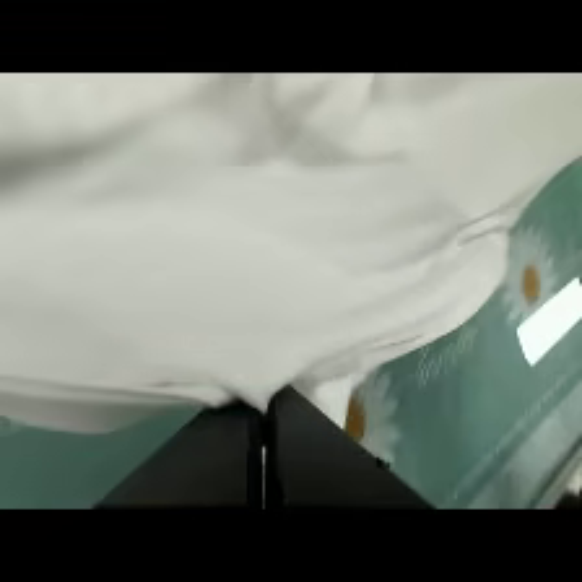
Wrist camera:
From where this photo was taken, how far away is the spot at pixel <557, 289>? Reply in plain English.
About 69.0 cm.
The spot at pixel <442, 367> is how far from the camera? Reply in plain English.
It's 54.2 cm away.
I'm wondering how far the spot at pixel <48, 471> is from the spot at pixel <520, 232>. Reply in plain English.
It's about 52.2 cm.
